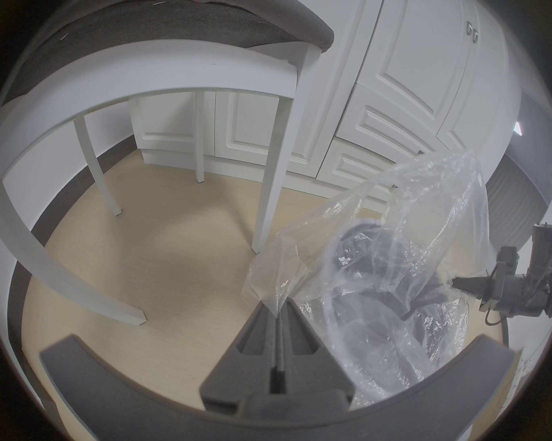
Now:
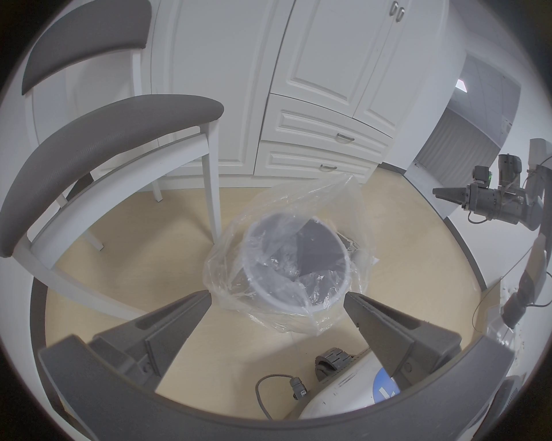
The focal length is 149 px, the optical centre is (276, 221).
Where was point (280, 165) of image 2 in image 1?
[349, 173]
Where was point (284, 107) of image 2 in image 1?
[370, 103]
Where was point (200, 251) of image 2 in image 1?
[231, 252]
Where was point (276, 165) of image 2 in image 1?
[344, 173]
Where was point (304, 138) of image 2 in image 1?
[384, 147]
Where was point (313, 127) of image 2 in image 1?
[396, 136]
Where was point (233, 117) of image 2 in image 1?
[309, 101]
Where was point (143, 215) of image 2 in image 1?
[178, 192]
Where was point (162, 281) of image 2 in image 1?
[172, 275]
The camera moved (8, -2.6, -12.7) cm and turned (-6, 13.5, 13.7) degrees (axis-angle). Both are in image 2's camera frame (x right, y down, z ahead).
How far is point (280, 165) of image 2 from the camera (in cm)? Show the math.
Same point in image 1: (349, 173)
Lens distortion: too large to triangulate
Depth by eye ≈ 68.6 cm
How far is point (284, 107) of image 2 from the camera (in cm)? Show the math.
Same point in image 1: (370, 103)
Lens distortion: too large to triangulate
Depth by eye ≈ 46.6 cm
